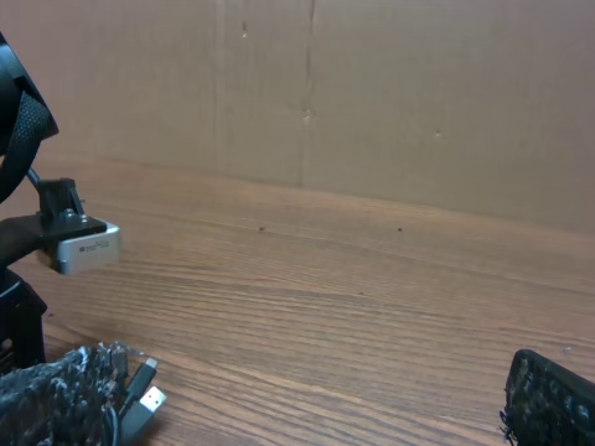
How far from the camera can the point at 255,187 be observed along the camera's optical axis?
0.641 m

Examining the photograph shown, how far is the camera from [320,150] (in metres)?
0.623

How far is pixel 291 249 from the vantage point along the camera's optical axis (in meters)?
0.480

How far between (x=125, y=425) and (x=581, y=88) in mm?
611

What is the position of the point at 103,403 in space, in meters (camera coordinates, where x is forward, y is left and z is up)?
(0.091, 0.043, -0.040)

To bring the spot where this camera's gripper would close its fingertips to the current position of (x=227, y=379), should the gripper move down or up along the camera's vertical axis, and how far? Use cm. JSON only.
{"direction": "down", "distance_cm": 8.5}

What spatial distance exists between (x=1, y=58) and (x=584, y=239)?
0.643 metres

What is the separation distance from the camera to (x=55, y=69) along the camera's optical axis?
69.1 centimetres

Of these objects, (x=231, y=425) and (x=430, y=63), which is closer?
(x=231, y=425)

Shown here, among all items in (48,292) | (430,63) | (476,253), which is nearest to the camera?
(48,292)

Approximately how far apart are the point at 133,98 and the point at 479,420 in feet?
2.165

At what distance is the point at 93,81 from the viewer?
0.680 metres

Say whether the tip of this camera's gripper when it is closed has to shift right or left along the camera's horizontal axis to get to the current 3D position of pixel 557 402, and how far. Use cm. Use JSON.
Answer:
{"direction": "right", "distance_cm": 4.6}

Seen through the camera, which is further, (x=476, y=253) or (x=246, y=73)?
(x=246, y=73)

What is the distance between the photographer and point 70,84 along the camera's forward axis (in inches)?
27.32

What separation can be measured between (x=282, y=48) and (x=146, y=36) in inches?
8.57

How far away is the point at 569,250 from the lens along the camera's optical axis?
504 millimetres

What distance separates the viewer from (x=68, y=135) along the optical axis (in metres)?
0.736

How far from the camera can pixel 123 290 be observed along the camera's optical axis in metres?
0.401

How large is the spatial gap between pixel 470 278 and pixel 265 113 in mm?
381

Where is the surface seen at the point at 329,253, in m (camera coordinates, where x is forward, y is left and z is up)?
(0.477, -0.038, -0.036)

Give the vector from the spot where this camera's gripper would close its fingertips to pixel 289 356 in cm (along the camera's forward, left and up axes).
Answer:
(23.7, 1.0, -7.5)

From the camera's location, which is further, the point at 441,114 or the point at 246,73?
the point at 246,73

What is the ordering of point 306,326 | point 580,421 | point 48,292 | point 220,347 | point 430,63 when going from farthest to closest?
point 430,63 → point 48,292 → point 306,326 → point 220,347 → point 580,421

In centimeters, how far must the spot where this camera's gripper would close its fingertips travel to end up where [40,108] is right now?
19.6

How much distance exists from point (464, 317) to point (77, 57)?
2.295 feet

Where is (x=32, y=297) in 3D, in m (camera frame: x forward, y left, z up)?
(0.233, 0.150, -0.043)
